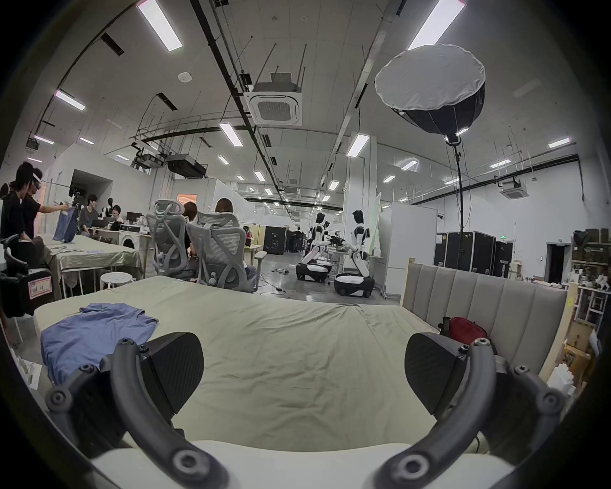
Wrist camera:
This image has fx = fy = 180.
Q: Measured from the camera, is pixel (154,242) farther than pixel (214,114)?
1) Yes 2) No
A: 2) No
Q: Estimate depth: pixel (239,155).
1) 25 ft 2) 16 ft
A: 1) 25 ft
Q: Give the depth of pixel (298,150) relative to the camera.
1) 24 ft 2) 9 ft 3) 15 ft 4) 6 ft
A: 1) 24 ft
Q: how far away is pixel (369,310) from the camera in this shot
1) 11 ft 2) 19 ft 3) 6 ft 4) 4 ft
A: 4) 4 ft
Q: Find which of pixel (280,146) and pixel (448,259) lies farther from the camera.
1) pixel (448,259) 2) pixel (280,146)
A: 2) pixel (280,146)
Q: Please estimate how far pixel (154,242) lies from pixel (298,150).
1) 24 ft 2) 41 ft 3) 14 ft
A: 1) 24 ft
